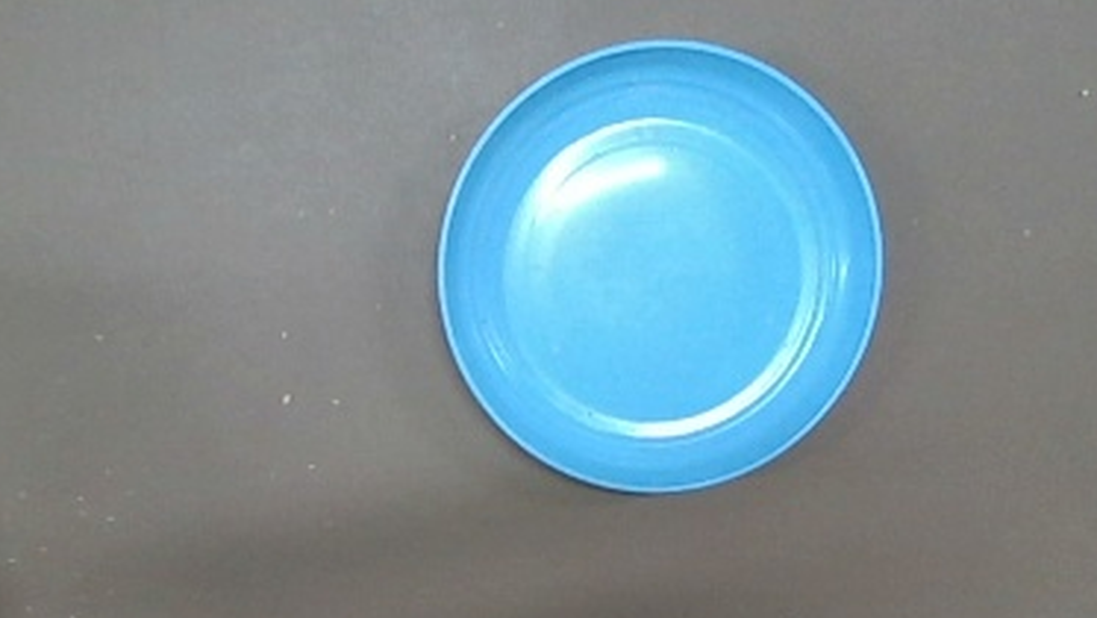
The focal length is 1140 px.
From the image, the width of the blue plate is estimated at 0.198 meters.
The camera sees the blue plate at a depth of 0.516 meters.
